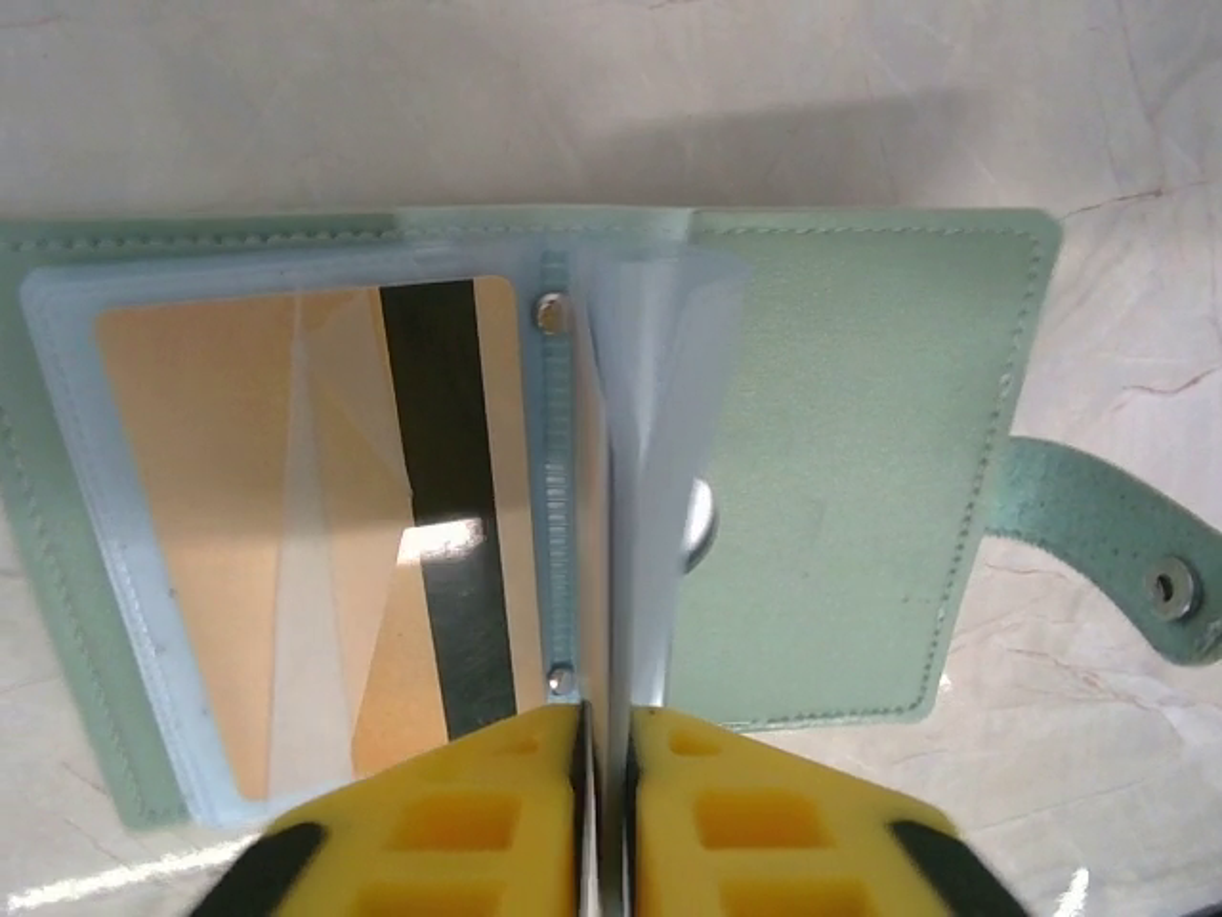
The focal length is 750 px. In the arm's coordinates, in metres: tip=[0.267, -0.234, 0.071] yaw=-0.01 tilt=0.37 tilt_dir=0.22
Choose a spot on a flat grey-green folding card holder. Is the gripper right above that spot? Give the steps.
Flat grey-green folding card holder: at (841, 459)
Going straight down, the gripper lands at: (518, 584)
Offset right in the picture ≈ 0.054 m
Offset up in the picture ≈ 0.020 m
Picture right, in the arm's axes = (cos(yaw), sin(yaw)) = (cos(-0.01), sin(-0.01)) = (1.000, -0.010)
Picture up, in the arm's axes = (-sin(yaw), cos(yaw)) = (0.010, 1.000)
Move = offset right * picture right + offset up * picture up = 0.054 * (1.000, -0.010) + 0.020 * (0.010, 1.000) = (0.054, 0.019) m
Goal = tip + move = (0.267, -0.234) + (0.054, 0.019) = (0.321, -0.215) m
Distance to move = sqrt(0.054^2 + 0.019^2) = 0.057 m
Lined up (within 0.02 m)? 0.057 >= 0.02, so no
